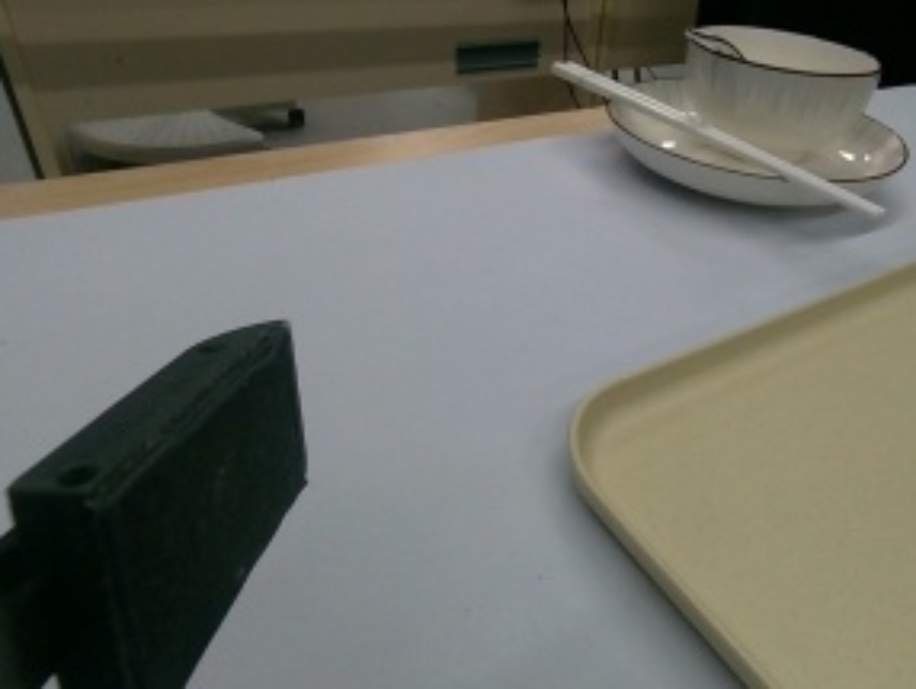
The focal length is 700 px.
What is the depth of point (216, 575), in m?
0.069
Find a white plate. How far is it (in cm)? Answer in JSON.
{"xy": [869, 152], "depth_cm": 42.8}
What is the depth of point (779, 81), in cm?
37.1
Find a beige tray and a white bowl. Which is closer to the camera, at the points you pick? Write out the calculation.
Beige tray: at (760, 472), depth ≈ 21.6 cm
White bowl: at (779, 84), depth ≈ 37.2 cm
Compare the depths: 21.6 < 37.2
Closer to the camera: beige tray
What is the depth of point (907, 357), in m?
0.275
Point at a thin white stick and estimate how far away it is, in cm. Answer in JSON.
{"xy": [578, 72], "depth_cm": 43.7}
